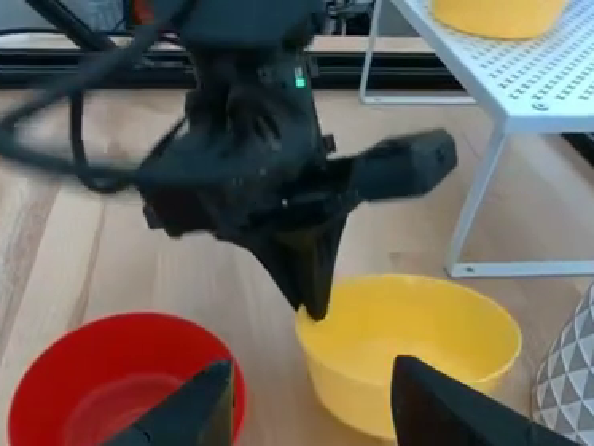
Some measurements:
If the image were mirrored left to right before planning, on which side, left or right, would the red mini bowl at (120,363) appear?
right
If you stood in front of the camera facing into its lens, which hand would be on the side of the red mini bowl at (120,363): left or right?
right
